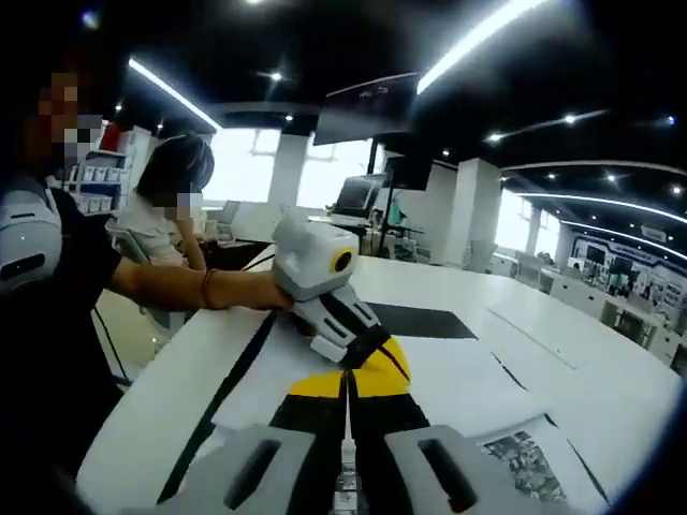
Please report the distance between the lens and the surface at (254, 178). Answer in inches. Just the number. 169.3
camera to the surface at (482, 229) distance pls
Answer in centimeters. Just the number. 396.6
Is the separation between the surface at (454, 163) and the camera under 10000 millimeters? yes
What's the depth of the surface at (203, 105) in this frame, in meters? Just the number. 2.915
